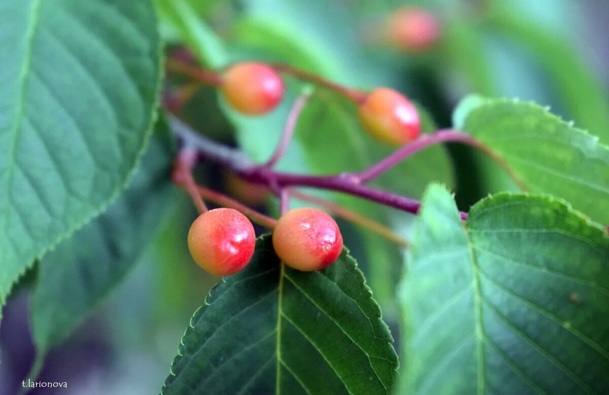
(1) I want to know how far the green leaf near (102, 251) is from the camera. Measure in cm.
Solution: Roughly 14.0 centimetres.
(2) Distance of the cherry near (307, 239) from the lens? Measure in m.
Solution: It's roughly 0.103 metres from the lens.
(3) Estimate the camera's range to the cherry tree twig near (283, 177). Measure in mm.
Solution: I'd say 122 millimetres.
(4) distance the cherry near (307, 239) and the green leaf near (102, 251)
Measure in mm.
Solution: 52 millimetres or so.
